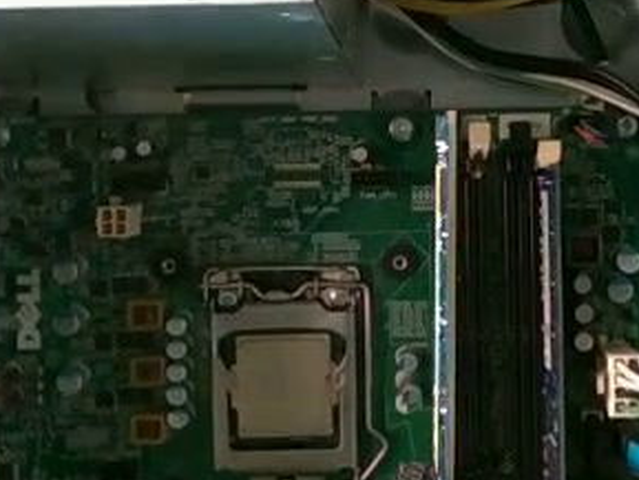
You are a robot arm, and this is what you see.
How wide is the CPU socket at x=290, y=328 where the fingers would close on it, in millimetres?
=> approx. 45 mm
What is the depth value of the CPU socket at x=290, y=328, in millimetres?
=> approx. 279 mm
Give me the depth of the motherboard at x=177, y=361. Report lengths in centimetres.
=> approx. 28 cm
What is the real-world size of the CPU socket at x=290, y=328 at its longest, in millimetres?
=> approx. 66 mm
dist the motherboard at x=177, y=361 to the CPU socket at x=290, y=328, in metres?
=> approx. 0.04 m
